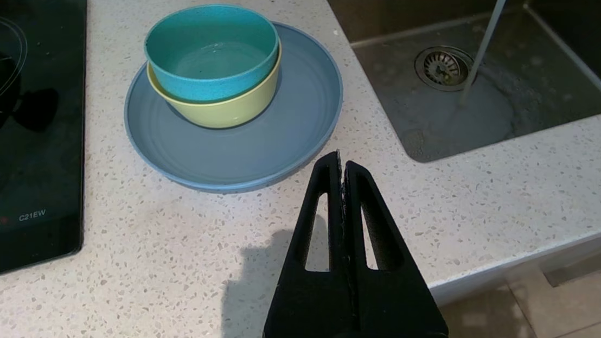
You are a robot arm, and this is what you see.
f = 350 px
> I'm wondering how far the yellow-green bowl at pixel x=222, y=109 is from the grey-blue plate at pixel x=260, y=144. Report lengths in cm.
4.5 centimeters
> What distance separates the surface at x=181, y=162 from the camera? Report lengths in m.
0.305 meters
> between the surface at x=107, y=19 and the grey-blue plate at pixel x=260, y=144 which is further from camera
The surface at x=107, y=19
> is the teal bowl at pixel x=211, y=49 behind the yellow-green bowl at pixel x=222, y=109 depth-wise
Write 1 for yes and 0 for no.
1
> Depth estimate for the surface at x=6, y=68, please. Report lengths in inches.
14.7 inches
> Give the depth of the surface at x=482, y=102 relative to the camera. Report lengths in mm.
628 millimeters
